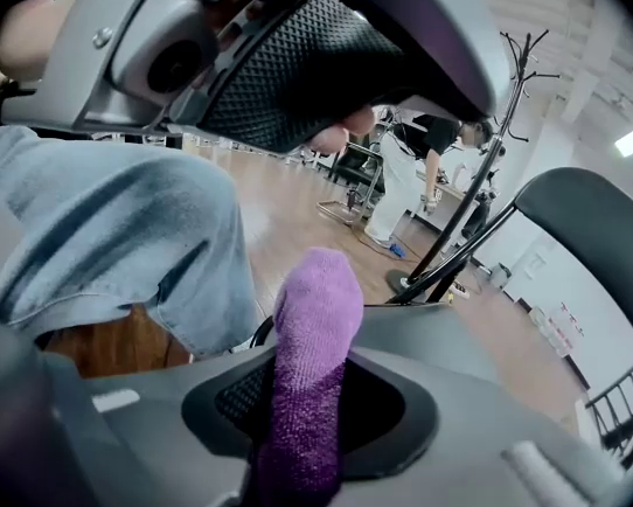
- the spot at pixel column 340, row 206 distance from lens: 6.5 feet.
- the spot at pixel column 332, row 224 camera depth: 4.9 feet.
- the spot at pixel column 367, row 252 camera range: 4.2 feet.
- the spot at pixel column 419, row 221 depth estimate: 9.5 feet.
